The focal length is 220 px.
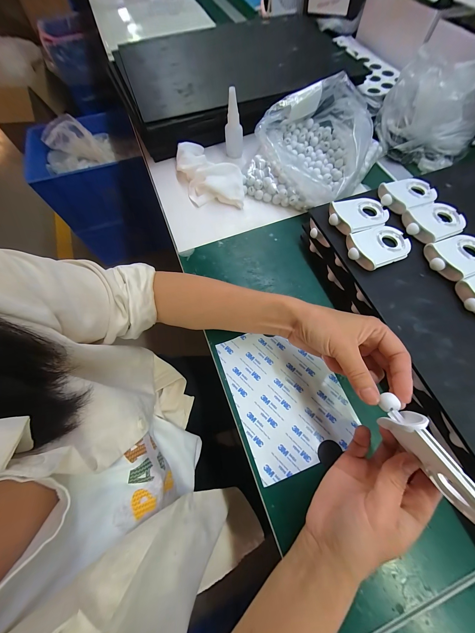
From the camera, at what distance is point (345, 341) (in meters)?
0.209

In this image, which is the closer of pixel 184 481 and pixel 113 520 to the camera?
pixel 113 520

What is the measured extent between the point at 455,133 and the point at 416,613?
29.87 inches

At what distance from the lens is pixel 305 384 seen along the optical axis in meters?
0.294

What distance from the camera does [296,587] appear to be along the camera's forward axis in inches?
7.42

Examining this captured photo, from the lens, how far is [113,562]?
0.167 m

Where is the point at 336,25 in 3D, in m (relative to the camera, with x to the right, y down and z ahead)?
(0.317, -0.932, 0.715)

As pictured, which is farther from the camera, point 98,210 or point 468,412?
point 98,210

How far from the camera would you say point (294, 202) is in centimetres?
40.7

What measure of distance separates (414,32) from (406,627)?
1.227m

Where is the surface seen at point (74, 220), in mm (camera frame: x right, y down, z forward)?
(-754, -444, 1033)

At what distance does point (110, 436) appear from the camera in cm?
22.5

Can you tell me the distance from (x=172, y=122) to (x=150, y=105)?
71 mm

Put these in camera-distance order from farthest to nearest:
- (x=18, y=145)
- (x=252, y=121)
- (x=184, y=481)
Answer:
(x=18, y=145), (x=252, y=121), (x=184, y=481)

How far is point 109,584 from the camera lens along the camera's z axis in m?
0.156

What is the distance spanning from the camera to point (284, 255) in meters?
0.379

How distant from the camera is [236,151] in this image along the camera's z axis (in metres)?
0.482

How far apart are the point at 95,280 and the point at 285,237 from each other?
300 mm

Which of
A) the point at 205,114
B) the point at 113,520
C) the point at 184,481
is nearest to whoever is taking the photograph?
the point at 113,520

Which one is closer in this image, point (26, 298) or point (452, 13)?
point (26, 298)

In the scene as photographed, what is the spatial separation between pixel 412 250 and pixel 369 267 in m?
0.072

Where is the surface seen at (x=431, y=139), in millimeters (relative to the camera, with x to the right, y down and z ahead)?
(402, -365, 461)

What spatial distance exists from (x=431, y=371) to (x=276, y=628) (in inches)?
10.75
